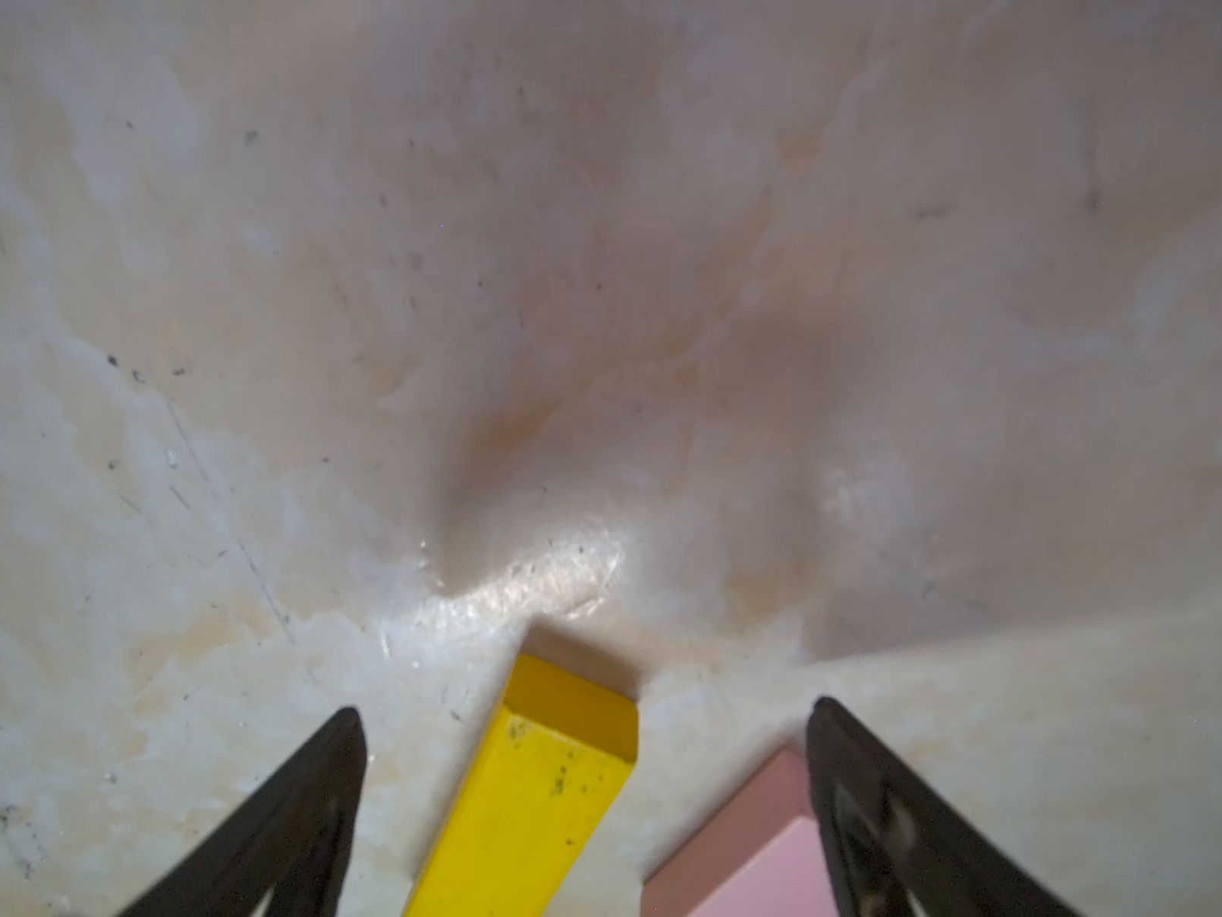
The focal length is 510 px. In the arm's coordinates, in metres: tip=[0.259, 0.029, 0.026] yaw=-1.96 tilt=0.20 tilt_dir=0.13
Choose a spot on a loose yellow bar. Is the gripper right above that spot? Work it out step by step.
Loose yellow bar: pixel (537, 801)
Where the gripper would land: (581, 710)
Offset right in the image ≈ -0.009 m
Offset up in the image ≈ -0.020 m
Image right, in the arm's axes = (cos(yaw), sin(yaw)) = (cos(-1.96), sin(-1.96)) = (-0.379, -0.925)
Image up, in the arm's axes = (-sin(yaw), cos(yaw)) = (0.925, -0.379)
Move = offset right × image right + offset up × image up = -0.009 × (-0.379, -0.925) + (-0.020) × (0.925, -0.379) = (-0.015, 0.016) m
New position = tip + move = (0.259, 0.029) + (-0.015, 0.016) = (0.244, 0.045) m
Length of the move = √((-0.015)² + 0.016²) = 0.022 m
Lined up (within 0.02 m)? 0.022 ≥ 0.02, so no
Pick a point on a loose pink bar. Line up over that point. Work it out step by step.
Loose pink bar: pixel (751, 840)
Where the gripper would land: (581, 710)
Offset right in the image ≈ 0.036 m
Offset up in the image ≈ -0.026 m
Image right, in the arm's axes = (cos(yaw), sin(yaw)) = (cos(-1.96), sin(-1.96)) = (-0.379, -0.925)
Image up, in the arm's axes = (-sin(yaw), cos(yaw)) = (0.925, -0.379)
Move = offset right × image right + offset up × image up = 0.036 × (-0.379, -0.925) + (-0.026) × (0.925, -0.379) = (-0.038, -0.023) m
New position = tip + move = (0.259, 0.029) + (-0.038, -0.023) = (0.221, 0.006) m
Length of the move = √((-0.038)² + (-0.023)²) = 0.044 m
Lined up already (within 0.02 m)? 0.044 ≥ 0.02, so no
